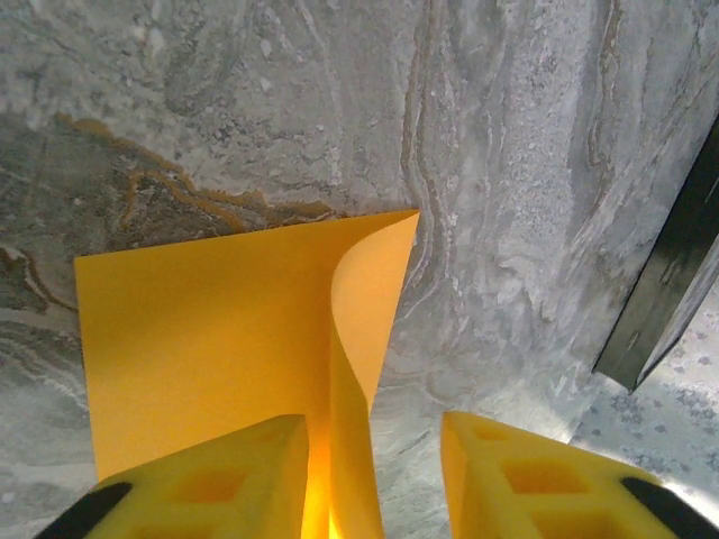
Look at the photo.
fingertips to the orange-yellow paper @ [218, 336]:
Left by 3.7 centimetres, up by 1.1 centimetres, forward by 2.0 centimetres
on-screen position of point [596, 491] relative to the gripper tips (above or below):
Below
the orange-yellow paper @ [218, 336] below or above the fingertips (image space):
Above
